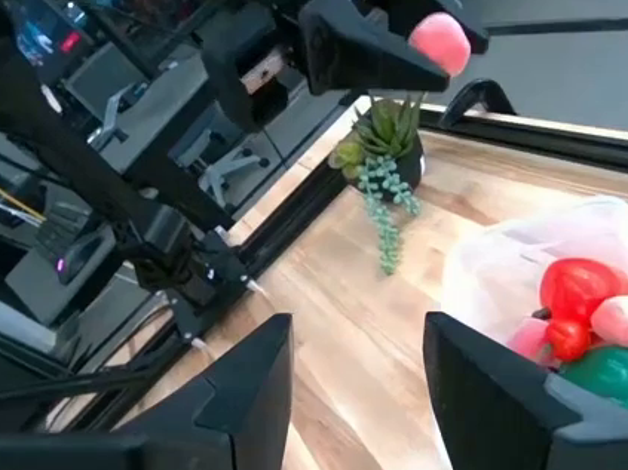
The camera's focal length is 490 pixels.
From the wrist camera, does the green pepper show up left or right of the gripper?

right

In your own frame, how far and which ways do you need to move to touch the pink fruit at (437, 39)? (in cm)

4.9 cm right, 7.0 cm up, 17.7 cm forward

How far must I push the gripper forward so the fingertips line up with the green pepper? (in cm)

13.6 cm

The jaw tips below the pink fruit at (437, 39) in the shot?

yes

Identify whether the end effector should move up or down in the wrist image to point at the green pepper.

down

